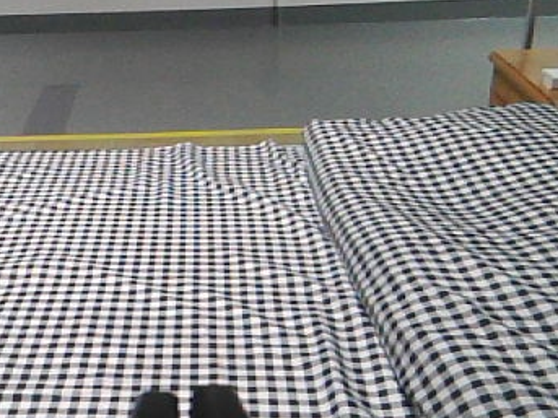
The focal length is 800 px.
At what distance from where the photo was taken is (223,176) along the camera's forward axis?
139.7 centimetres

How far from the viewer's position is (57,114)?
3.448 metres

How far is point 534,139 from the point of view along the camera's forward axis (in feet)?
4.331

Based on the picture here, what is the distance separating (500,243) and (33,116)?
2.768m

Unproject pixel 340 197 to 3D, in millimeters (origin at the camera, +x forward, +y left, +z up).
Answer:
(1202, -90, 16)

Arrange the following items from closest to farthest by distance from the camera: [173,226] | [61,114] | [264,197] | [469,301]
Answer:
[469,301] → [173,226] → [264,197] → [61,114]

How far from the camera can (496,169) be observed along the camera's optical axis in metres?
1.239

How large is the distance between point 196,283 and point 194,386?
0.220 metres

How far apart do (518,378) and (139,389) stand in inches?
14.82

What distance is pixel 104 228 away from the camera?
1.205 metres

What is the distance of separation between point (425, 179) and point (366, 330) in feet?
1.177

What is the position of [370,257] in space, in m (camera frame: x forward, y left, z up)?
(1.036, -0.115, -0.062)

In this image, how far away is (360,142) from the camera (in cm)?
137.5

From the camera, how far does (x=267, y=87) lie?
386.4 cm

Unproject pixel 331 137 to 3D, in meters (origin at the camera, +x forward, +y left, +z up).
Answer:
(1.406, -0.089, 0.122)

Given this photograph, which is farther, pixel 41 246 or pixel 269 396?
pixel 41 246

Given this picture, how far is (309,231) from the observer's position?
3.949 feet

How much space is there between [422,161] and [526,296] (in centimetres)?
42.8

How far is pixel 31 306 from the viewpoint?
0.994 meters

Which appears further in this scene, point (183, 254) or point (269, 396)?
point (183, 254)

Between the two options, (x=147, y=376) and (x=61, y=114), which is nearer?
(x=147, y=376)

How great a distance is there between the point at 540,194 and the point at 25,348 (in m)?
0.714

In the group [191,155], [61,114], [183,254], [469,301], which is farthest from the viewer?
[61,114]
